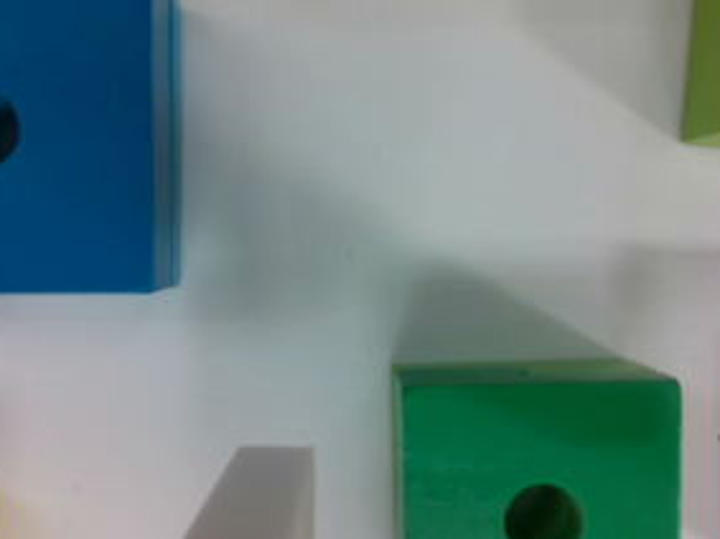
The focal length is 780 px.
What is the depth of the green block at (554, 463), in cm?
16.4
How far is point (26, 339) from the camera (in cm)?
19.2
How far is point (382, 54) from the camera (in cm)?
19.1
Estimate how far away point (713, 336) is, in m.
0.20
